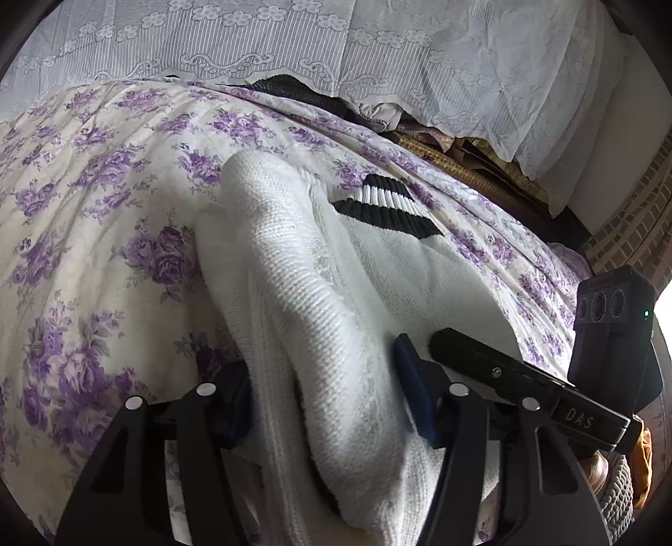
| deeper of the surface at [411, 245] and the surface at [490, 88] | surface at [490, 88] |
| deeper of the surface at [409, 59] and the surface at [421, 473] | surface at [409, 59] |
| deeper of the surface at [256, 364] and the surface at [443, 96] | surface at [443, 96] |
